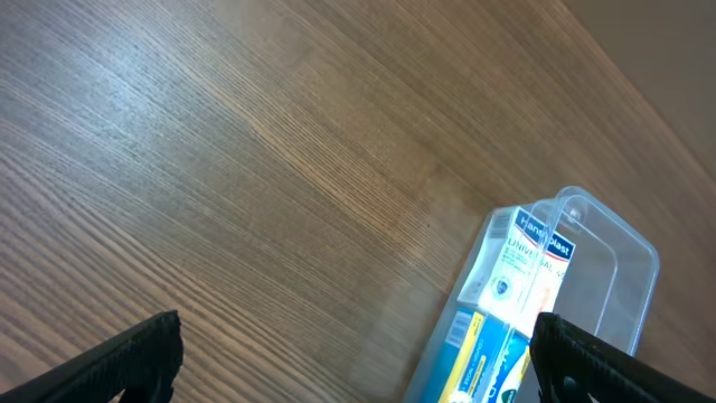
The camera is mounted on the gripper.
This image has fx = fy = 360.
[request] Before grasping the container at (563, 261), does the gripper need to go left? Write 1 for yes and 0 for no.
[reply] 0
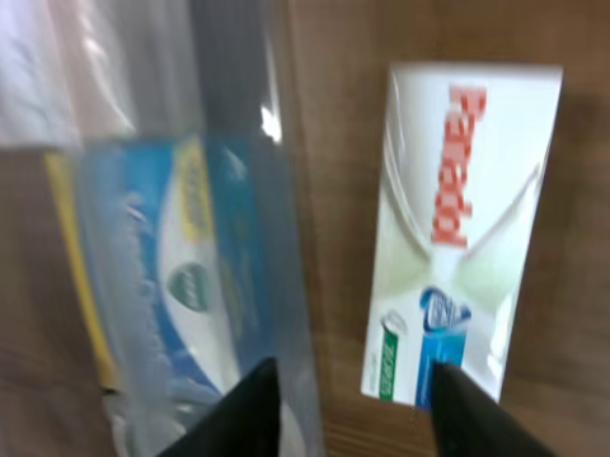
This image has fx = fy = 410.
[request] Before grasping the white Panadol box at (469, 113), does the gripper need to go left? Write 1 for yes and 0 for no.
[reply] 0
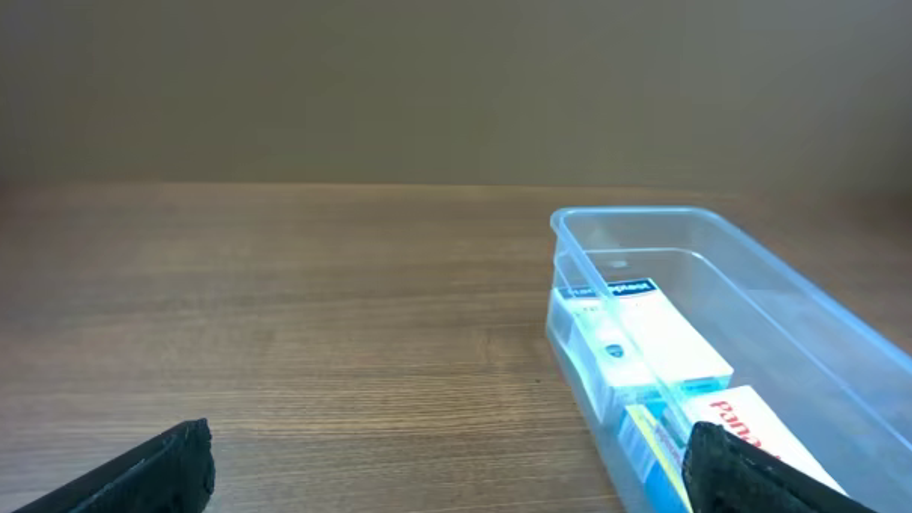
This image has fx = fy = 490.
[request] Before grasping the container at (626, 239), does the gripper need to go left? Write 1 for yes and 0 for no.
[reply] 0
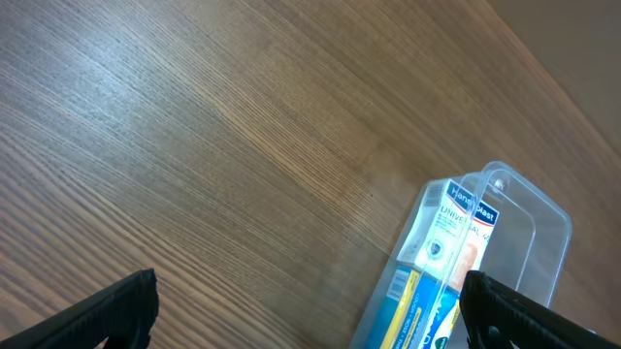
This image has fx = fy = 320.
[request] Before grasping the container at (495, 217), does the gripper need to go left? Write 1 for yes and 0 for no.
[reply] 0
